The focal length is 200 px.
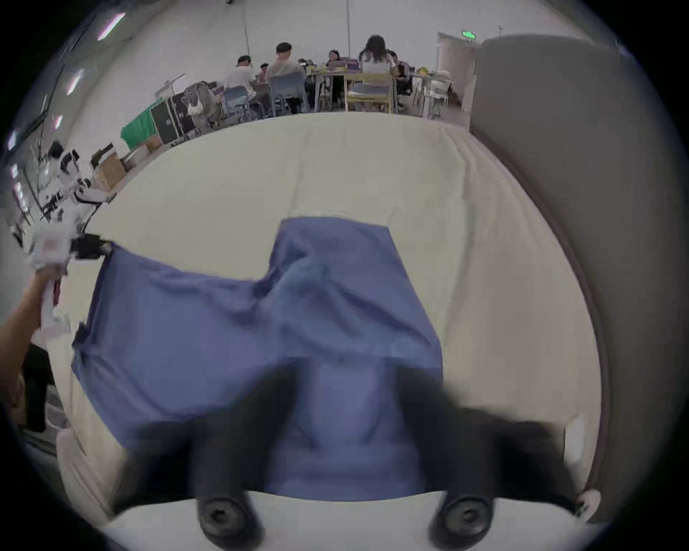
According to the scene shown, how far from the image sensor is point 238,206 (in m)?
0.342

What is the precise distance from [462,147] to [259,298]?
27.55 inches

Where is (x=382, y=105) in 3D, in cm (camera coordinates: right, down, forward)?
(48.3, -214.5, 195.8)

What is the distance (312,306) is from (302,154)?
41.9 cm

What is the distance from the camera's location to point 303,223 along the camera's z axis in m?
0.287

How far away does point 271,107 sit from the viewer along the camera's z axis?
2.714m

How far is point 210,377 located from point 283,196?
31.1 centimetres

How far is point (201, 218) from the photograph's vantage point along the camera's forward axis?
335mm

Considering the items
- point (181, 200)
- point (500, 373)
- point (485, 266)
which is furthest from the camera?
point (181, 200)

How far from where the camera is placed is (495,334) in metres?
0.189

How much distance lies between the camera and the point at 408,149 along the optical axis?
45.7 centimetres

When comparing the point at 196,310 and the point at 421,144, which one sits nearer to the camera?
the point at 196,310

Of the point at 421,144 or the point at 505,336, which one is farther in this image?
the point at 421,144

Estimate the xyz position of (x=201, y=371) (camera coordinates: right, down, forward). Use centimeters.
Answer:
(-17.3, 11.5, 19.0)

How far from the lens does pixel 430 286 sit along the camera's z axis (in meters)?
0.229

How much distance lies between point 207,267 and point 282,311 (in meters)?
0.150

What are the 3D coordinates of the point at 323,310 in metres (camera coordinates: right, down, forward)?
(-0.023, 0.038, 0.224)

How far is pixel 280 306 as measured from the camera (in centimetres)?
22.6

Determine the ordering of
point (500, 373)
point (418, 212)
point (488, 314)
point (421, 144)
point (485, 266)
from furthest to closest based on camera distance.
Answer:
1. point (421, 144)
2. point (418, 212)
3. point (485, 266)
4. point (488, 314)
5. point (500, 373)

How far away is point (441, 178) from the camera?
0.368 meters

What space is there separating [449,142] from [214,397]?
2.706 ft

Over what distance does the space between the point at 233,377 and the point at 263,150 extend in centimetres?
59.2

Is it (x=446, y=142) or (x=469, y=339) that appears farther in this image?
(x=446, y=142)
